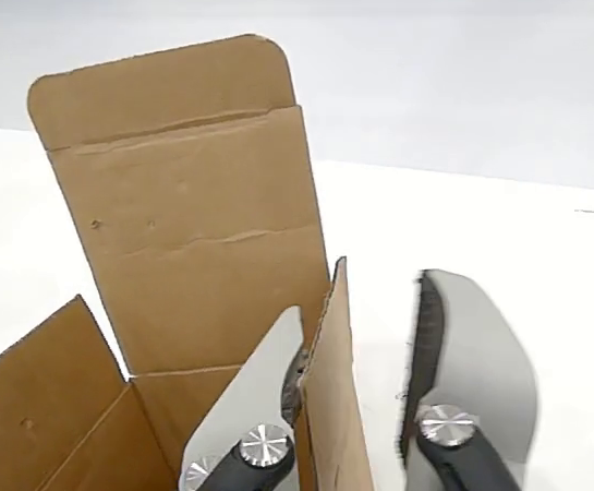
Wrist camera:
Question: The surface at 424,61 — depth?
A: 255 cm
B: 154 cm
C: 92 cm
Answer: B: 154 cm

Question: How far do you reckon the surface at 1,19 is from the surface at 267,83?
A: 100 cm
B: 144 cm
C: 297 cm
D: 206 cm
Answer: C: 297 cm

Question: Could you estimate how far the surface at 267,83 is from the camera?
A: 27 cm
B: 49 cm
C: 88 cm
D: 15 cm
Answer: D: 15 cm

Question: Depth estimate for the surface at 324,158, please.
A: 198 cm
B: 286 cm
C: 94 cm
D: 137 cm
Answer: D: 137 cm

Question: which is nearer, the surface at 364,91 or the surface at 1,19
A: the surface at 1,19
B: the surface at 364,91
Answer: B: the surface at 364,91

